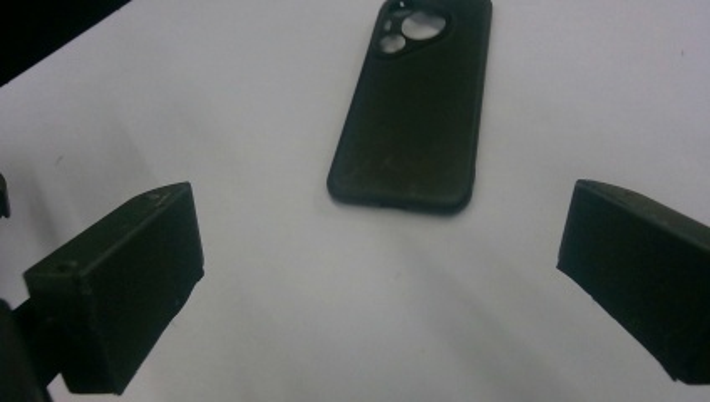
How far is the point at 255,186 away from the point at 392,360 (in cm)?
12.8

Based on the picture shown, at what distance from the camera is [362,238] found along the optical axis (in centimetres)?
19.1

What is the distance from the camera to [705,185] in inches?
6.50

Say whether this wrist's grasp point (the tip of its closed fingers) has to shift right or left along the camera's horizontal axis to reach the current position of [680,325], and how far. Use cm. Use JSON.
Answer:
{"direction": "right", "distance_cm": 4.8}

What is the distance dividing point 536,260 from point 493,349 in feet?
0.148

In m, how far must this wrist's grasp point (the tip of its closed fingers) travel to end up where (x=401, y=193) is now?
0.078

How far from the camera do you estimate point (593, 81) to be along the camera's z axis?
205 millimetres

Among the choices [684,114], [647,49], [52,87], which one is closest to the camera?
[684,114]

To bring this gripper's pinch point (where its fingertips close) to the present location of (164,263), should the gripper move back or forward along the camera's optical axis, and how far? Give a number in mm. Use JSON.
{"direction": "back", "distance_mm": 39}

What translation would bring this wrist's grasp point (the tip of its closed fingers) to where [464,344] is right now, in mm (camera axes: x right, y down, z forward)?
(39, 56, 44)

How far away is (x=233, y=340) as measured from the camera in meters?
0.181

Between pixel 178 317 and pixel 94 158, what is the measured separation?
0.159m

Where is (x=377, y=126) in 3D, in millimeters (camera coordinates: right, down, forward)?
(13, -43, 212)

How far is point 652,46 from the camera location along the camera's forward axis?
0.679ft

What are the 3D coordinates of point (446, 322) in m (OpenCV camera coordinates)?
(0.041, 0.055, 0.163)

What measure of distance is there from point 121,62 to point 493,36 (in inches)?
12.38

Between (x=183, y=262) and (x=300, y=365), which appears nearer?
(x=183, y=262)

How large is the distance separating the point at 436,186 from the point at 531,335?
0.079 metres

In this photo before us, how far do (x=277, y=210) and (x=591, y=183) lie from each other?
0.537 feet

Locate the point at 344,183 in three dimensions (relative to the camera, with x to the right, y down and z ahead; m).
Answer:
(-0.006, -0.009, 0.199)

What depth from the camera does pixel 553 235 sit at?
17.0 centimetres

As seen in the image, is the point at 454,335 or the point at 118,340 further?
the point at 454,335

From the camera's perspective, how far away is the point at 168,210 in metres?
0.075

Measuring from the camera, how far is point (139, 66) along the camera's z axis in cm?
31.6

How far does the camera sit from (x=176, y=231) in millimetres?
77

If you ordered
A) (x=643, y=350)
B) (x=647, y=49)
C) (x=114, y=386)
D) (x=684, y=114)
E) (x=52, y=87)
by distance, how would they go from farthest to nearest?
1. (x=52, y=87)
2. (x=647, y=49)
3. (x=684, y=114)
4. (x=643, y=350)
5. (x=114, y=386)

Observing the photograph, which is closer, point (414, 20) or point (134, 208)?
point (134, 208)
